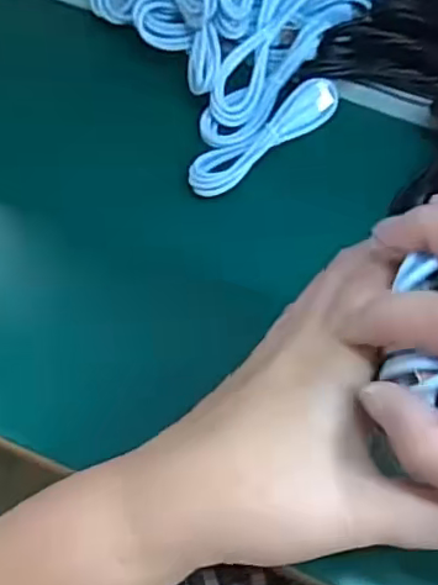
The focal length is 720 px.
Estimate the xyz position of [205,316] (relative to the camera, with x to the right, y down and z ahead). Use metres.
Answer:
(-0.009, 0.019, 0.542)

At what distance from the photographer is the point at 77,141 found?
522 millimetres

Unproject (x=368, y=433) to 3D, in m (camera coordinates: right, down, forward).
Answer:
(0.050, 0.048, 0.235)

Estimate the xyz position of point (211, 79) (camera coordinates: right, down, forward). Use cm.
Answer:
(-0.3, -13.7, 47.9)

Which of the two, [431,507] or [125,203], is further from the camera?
[125,203]

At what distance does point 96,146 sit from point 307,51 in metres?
0.160

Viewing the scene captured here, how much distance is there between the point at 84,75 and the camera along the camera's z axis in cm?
52.4

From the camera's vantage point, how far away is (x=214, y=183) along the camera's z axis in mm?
468

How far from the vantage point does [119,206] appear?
1.734 ft

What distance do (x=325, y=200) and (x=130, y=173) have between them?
14.2 cm

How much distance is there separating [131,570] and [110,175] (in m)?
0.344

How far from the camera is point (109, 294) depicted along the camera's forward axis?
21.23 inches

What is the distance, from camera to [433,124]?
1.522 ft

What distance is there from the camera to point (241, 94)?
491mm

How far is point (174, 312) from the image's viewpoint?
1.781 feet

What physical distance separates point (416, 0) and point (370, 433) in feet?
1.140

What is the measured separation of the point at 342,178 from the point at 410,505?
34.1 centimetres

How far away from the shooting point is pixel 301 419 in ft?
0.772

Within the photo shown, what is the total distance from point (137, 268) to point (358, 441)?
326 mm
